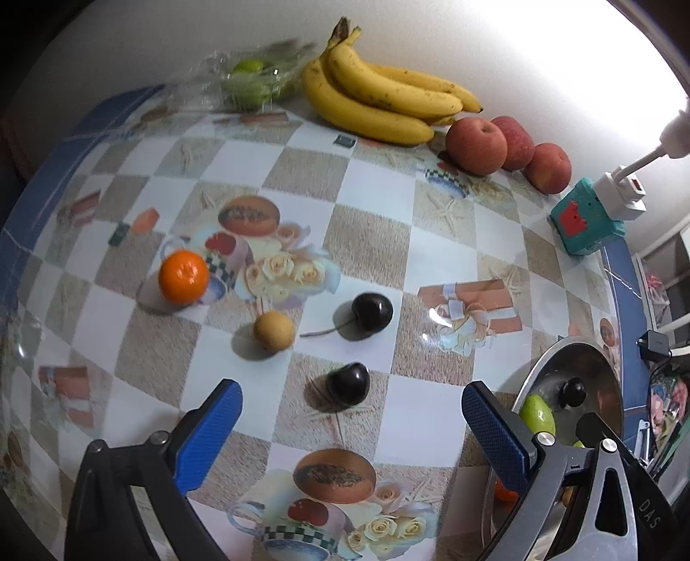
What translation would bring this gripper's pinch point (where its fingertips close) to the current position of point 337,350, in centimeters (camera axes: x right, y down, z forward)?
(-0.8, -0.4, 4.3)

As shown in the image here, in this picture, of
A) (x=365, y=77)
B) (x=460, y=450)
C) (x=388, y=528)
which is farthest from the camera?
(x=365, y=77)

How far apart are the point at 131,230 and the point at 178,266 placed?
0.11m

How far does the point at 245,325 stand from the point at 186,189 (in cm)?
14.8

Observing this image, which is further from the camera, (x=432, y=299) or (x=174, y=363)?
(x=432, y=299)

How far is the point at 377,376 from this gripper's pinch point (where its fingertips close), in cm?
4.7

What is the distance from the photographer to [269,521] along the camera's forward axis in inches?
4.89

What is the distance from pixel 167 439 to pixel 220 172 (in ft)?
0.75

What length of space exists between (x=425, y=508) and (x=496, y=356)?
0.13 m

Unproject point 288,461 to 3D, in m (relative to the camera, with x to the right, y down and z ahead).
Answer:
(-0.039, 0.100, 0.143)

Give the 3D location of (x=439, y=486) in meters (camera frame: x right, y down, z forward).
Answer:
(0.065, 0.132, 0.150)

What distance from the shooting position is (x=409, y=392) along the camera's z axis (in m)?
0.17

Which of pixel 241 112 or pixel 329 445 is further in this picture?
pixel 241 112

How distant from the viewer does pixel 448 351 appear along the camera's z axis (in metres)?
0.18

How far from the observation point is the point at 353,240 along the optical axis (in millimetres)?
202

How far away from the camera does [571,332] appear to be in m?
0.21

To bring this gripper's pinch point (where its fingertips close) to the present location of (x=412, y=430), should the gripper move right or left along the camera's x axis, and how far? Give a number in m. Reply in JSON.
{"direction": "right", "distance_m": 0.043}

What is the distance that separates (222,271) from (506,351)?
235 mm

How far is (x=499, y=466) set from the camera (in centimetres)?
6.9

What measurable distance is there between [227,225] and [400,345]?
163mm

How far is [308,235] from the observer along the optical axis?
0.649ft

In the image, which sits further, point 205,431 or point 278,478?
point 278,478

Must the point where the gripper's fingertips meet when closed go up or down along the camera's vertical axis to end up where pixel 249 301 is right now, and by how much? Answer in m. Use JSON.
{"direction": "up", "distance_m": 0.036}

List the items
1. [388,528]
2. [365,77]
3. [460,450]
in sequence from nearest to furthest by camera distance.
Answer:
1. [388,528]
2. [460,450]
3. [365,77]

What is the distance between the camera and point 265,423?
0.15 m

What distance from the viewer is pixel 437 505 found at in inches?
5.66

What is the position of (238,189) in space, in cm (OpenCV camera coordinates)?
(-9.7, -10.0, 20.2)
